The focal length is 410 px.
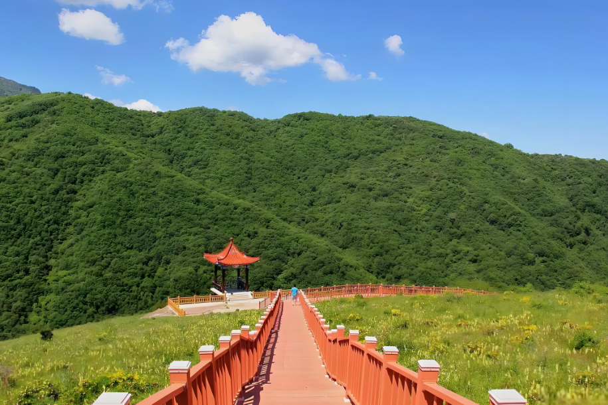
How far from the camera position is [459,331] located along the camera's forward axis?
1025cm

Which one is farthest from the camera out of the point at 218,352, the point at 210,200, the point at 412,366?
the point at 210,200

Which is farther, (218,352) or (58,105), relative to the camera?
(58,105)

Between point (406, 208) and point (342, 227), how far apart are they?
8.48 meters

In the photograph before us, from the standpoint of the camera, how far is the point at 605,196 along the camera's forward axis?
185 feet

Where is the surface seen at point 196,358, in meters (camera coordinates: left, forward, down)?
(2.50, 9.57, 3.62)

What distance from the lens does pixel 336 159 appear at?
65.9 metres

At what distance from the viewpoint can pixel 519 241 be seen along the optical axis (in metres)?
44.4

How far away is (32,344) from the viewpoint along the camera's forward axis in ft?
50.4

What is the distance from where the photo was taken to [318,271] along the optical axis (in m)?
37.9

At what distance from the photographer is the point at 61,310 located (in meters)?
29.8

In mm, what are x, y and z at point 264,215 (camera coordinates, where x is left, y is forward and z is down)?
(4350, 45656, 1438)

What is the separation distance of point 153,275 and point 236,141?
33945 millimetres

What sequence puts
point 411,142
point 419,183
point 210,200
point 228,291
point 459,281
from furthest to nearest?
1. point 411,142
2. point 419,183
3. point 210,200
4. point 459,281
5. point 228,291

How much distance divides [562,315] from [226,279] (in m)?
28.5

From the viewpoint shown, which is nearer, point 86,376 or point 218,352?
point 218,352

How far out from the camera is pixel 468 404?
2631 millimetres

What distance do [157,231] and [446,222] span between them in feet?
104

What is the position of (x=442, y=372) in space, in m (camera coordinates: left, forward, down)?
(-2.25, 6.68, 2.76)

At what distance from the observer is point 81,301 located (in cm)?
3069

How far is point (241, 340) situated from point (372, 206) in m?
46.7

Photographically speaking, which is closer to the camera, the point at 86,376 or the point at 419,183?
the point at 86,376

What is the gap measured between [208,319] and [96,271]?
1934cm
